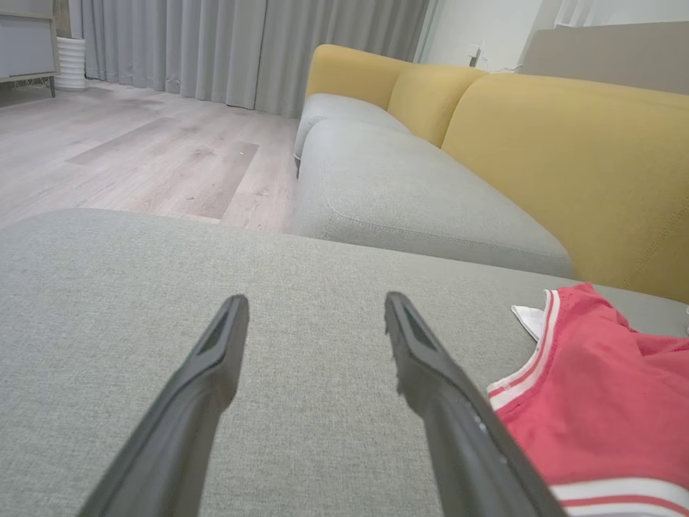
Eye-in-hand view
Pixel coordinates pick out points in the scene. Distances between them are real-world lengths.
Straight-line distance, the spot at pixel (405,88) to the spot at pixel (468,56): 0.42 m.
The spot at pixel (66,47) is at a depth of 2.43 m.
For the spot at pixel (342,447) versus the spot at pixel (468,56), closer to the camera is the spot at pixel (342,447).
